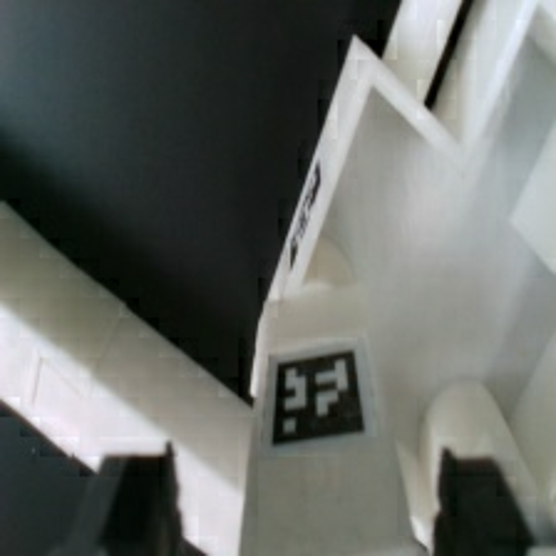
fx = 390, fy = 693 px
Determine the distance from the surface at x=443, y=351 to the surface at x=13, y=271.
approx. 15.7 centimetres
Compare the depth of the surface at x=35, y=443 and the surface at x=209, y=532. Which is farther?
the surface at x=35, y=443
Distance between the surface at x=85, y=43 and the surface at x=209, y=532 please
approx. 10.5 centimetres
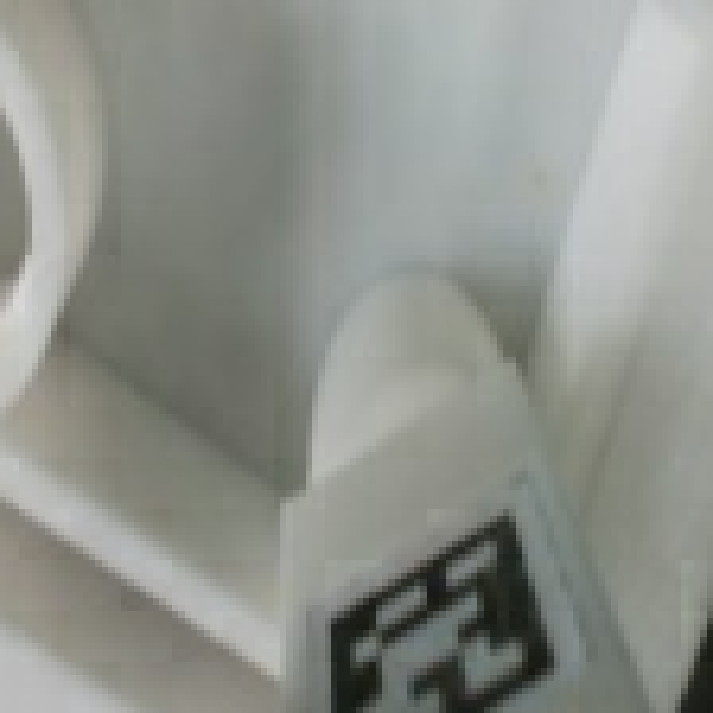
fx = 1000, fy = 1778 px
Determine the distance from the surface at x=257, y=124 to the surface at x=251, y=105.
approx. 0.2 centimetres
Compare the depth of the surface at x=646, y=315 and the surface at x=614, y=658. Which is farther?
the surface at x=646, y=315
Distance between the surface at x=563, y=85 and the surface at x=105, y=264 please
approx. 7.0 centimetres
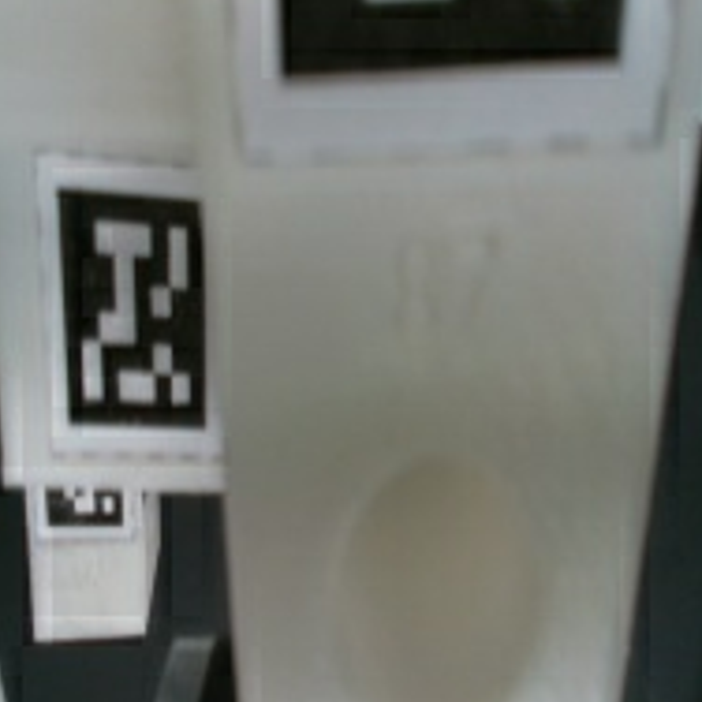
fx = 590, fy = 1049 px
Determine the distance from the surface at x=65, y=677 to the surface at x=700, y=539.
approx. 23.6 centimetres
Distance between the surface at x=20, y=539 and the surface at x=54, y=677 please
approx. 3.1 centimetres
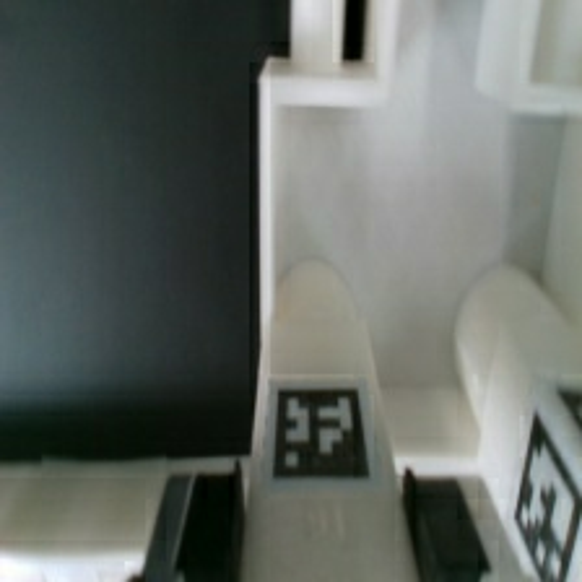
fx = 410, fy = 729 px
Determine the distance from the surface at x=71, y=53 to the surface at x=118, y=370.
approx. 6.7 centimetres
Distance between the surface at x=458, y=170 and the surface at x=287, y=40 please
approx. 6.4 centimetres
